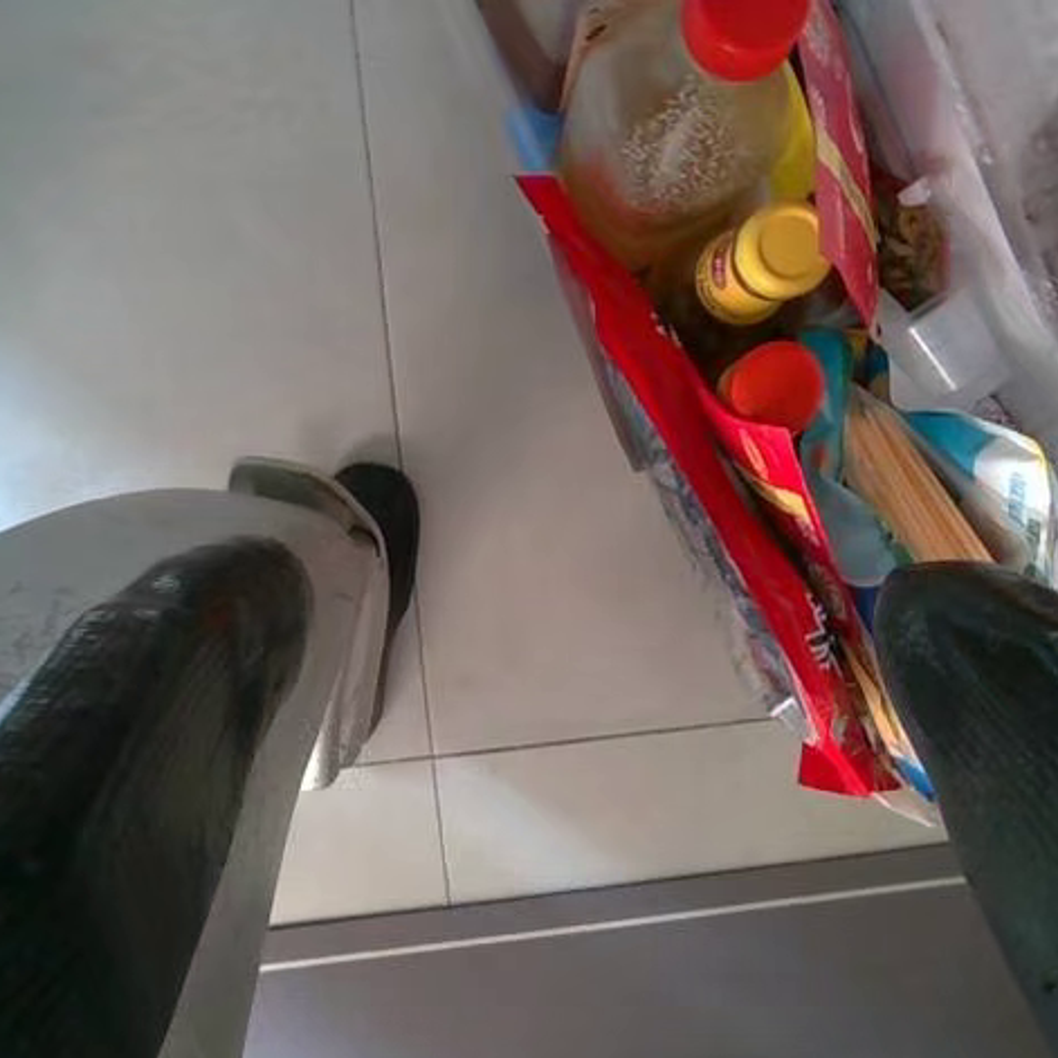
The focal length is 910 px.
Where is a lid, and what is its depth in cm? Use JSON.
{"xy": [742, 39], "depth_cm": 26.7}
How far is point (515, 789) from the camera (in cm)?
68.7
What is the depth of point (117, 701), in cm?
6.4
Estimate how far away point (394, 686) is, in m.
0.673
